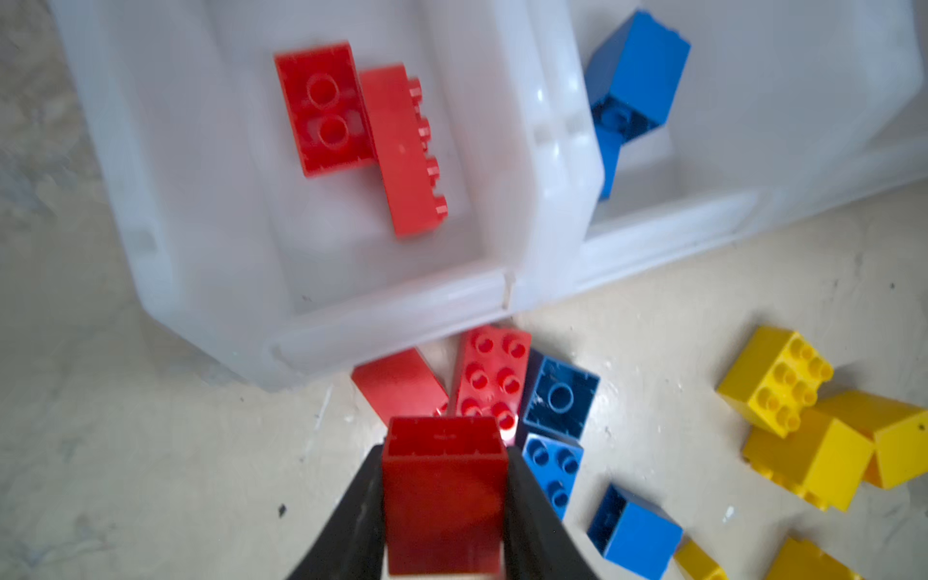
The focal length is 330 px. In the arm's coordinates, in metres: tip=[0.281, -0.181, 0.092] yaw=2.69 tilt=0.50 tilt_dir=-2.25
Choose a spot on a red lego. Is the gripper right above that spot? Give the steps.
Red lego: pixel (317, 73)
Spot straight below the gripper: (446, 469)
Error right in the picture ≈ -0.050 m
Error up in the picture ≈ 0.135 m
Picture right, in the arm's axes = (cos(yaw), sin(yaw)) = (cos(2.69), sin(2.69)) = (-0.900, 0.436)
Picture up, in the arm's axes = (-sin(yaw), cos(yaw)) = (-0.436, -0.900)
Move = error right * picture right + error up * picture up = -0.050 * (-0.900, 0.436) + 0.135 * (-0.436, -0.900) = (-0.014, -0.143) m
Goal = tip + move = (0.281, -0.181) + (-0.014, -0.143) = (0.267, -0.324) m
Distance to move = sqrt((-0.014)^2 + (-0.143)^2) = 0.144 m
Lined up (within 0.02 m)? 0.144 >= 0.02, so no
